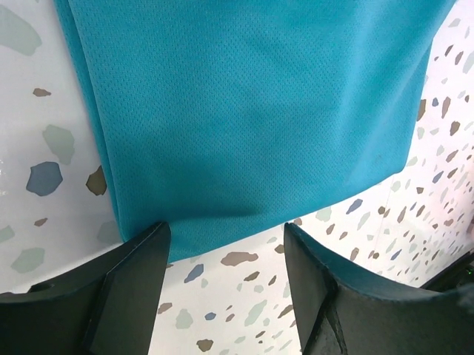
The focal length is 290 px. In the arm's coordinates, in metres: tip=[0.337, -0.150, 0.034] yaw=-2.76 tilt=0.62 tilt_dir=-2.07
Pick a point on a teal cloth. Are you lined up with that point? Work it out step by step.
Teal cloth: at (244, 115)
Going straight down, the gripper lands at: (216, 216)
Offset right in the picture: about 0.015 m
Offset up in the picture: about 0.054 m
Picture right, in the arm's axes = (cos(yaw), sin(yaw)) = (cos(-2.76), sin(-2.76)) = (-0.928, -0.372)
Picture up, in the arm's axes = (-sin(yaw), cos(yaw)) = (0.372, -0.928)
Move = offset right * picture right + offset up * picture up = 0.015 * (-0.928, -0.372) + 0.054 * (0.372, -0.928) = (0.006, -0.056) m
Target = tip + move = (0.337, -0.150) + (0.006, -0.056) = (0.343, -0.206) m
Length of the move = sqrt(0.006^2 + (-0.056)^2) = 0.056 m
Lined up (within 0.02 m)? 0.056 >= 0.02, so no
